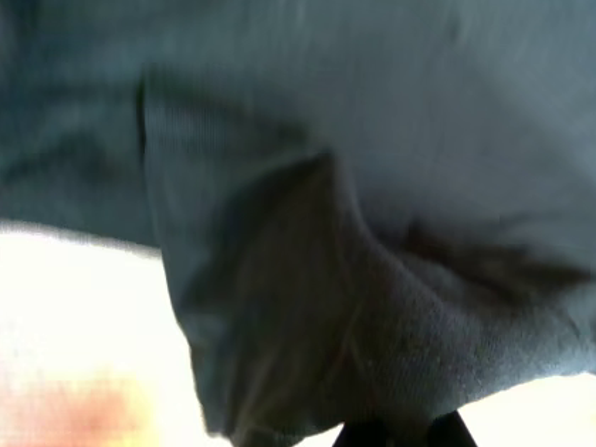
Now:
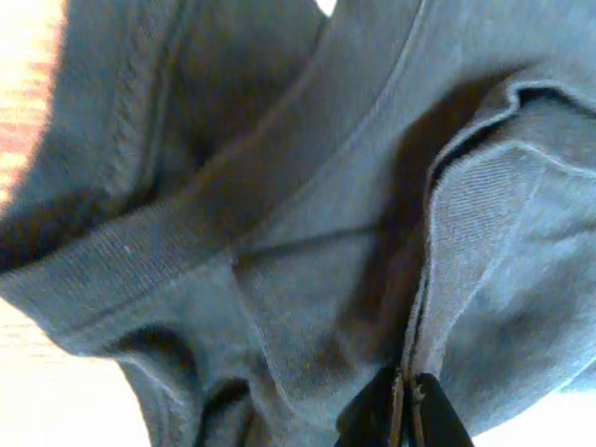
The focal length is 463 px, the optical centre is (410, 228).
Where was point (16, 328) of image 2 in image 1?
out of view
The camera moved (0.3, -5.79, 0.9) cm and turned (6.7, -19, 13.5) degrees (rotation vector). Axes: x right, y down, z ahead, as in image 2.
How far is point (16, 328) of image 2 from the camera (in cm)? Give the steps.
Same point in image 1: out of view, so can't triangulate
Depth by eye ≈ 11.3 cm
